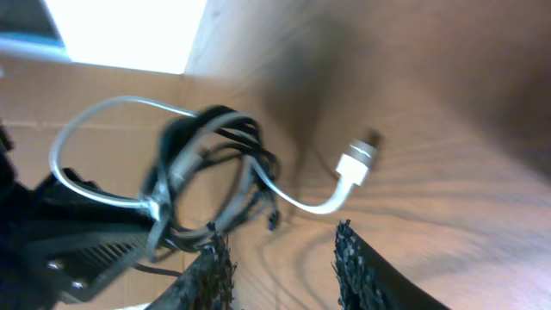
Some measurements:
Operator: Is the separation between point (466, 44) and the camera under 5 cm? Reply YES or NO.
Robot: NO.
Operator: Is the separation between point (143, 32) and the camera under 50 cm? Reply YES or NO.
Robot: NO.
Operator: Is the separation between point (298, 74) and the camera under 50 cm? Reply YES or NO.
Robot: YES.
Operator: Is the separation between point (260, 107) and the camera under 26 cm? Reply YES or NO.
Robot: NO.
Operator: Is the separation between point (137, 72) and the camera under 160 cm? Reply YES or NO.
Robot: YES.
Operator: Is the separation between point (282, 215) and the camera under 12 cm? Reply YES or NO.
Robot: NO.
